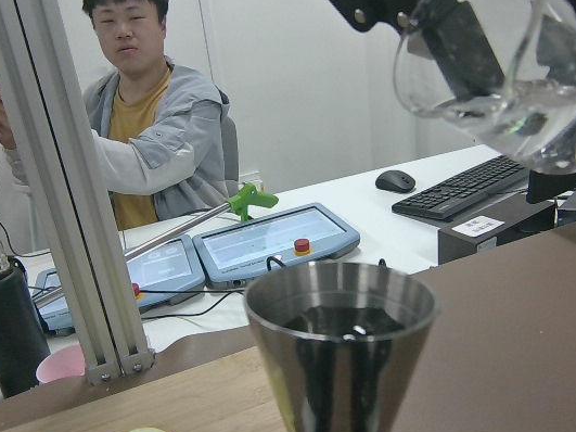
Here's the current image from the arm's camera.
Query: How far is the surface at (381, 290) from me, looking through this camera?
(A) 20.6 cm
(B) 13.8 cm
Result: B
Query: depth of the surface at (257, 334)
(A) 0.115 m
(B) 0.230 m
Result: A
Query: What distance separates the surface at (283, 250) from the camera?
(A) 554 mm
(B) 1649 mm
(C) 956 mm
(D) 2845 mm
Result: C
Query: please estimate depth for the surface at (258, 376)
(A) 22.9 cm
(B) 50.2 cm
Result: B
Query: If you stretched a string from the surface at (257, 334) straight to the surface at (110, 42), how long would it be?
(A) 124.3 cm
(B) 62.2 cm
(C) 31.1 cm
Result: A
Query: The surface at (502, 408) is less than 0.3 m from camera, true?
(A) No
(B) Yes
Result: A
